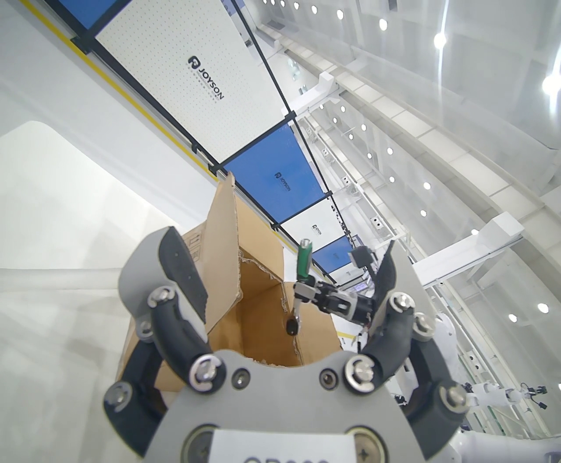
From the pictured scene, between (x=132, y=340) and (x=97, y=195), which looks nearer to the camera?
(x=132, y=340)

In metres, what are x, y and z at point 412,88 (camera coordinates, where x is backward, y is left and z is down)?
(-6.824, -4.283, -4.867)

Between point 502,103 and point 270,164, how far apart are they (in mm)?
6633

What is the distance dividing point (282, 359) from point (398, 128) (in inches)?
372.14

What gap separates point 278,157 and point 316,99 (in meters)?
7.154

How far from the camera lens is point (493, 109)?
5.095 metres

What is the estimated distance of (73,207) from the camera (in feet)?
1.126

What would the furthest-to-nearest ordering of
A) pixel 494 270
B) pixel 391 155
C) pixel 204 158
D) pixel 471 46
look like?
pixel 391 155
pixel 494 270
pixel 471 46
pixel 204 158

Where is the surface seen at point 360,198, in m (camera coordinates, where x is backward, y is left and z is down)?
(-8.412, -2.980, -1.335)

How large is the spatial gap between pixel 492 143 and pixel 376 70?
4.724 meters

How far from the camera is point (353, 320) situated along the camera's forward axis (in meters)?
0.382

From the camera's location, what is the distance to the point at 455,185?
672.1cm

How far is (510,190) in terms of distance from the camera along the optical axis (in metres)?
5.505

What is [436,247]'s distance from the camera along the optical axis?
7.364 metres

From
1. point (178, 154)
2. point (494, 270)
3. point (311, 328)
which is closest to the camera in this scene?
point (311, 328)

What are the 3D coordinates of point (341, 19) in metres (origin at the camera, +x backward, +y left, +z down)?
(-7.334, -2.046, -7.932)

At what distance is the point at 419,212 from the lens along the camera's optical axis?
7.947 metres

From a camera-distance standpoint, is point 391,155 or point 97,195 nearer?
point 97,195

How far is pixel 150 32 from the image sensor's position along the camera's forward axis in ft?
4.867

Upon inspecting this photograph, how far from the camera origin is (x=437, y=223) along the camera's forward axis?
24.397 feet

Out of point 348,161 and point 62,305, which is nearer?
point 62,305

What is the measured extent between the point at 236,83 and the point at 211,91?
0.812 ft

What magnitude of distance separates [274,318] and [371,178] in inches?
373.30
